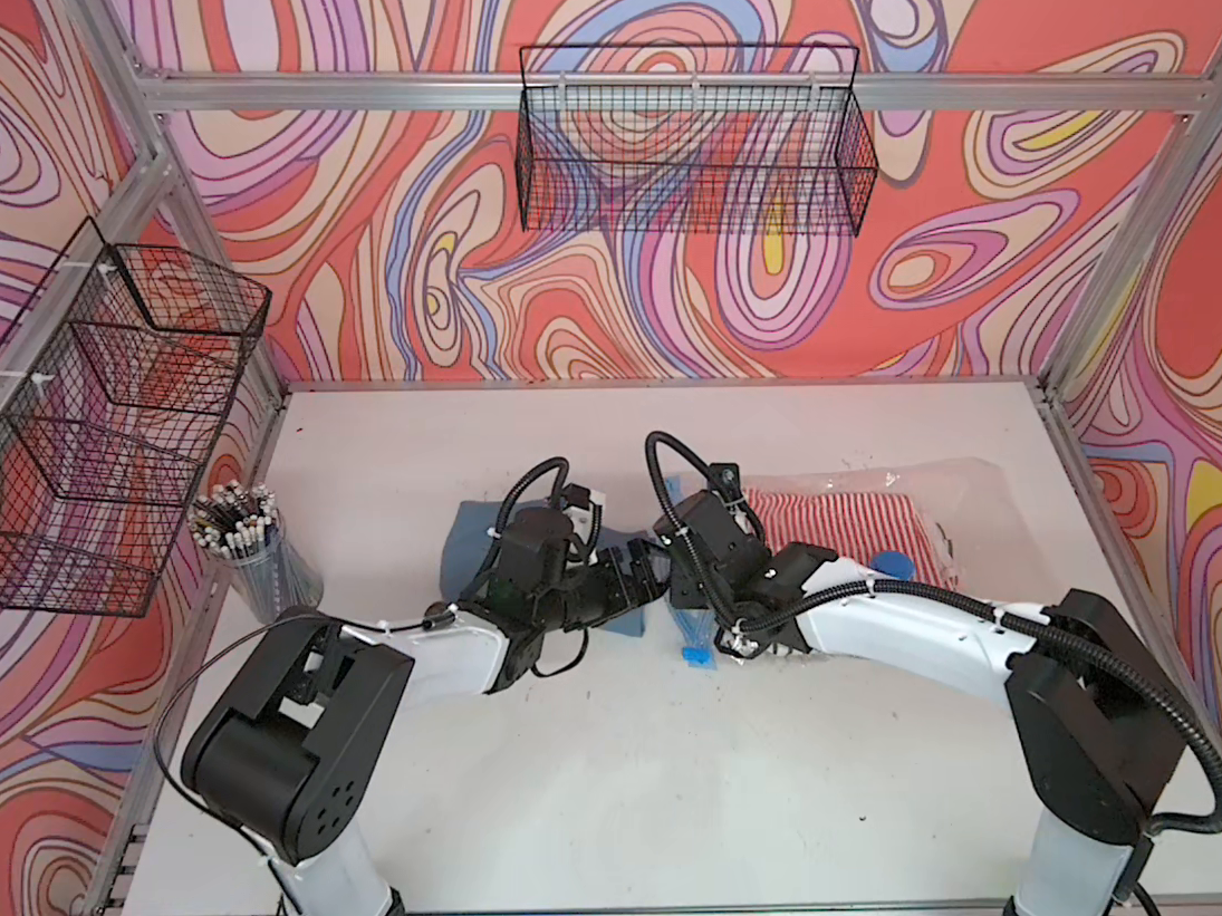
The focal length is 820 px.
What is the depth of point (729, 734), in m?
0.893
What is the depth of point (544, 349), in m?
1.219
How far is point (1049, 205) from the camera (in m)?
1.047
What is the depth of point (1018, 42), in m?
0.897
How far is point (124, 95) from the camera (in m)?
0.885
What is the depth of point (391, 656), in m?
0.507
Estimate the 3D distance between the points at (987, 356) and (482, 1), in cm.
86.2
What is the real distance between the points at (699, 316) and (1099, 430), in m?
0.594
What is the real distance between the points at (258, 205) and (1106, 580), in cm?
116.4
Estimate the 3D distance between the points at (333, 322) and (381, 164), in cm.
26.9
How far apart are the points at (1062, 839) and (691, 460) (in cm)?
41.6
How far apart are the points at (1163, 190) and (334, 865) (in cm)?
113.1
